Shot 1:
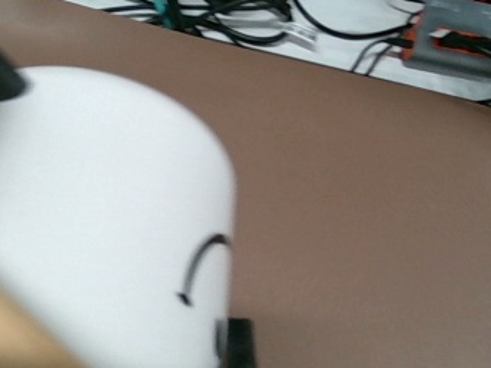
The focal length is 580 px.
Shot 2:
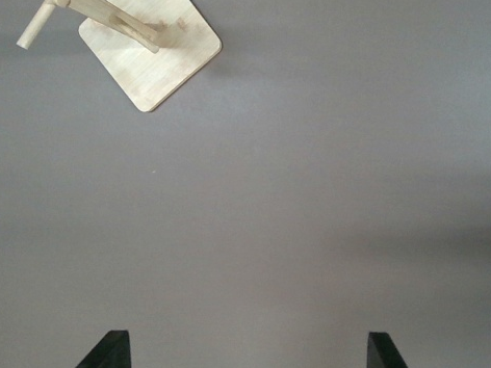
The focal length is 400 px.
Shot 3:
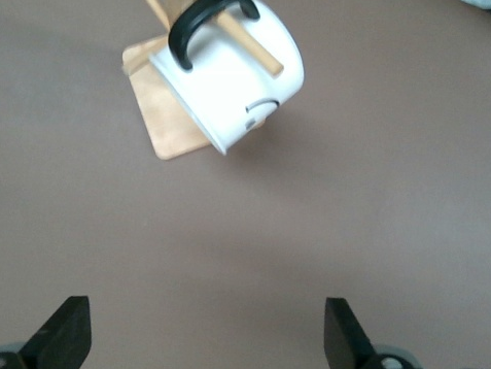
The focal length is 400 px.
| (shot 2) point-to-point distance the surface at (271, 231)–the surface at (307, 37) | 292 millimetres |
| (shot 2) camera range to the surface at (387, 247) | 600 millimetres |
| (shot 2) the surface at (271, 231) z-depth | 629 millimetres |
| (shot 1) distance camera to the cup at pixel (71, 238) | 110 millimetres |
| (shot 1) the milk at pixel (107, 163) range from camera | 121 millimetres |
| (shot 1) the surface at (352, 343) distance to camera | 434 millimetres |
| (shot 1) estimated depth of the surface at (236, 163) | 464 millimetres |
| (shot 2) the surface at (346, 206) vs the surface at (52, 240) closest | the surface at (346, 206) |
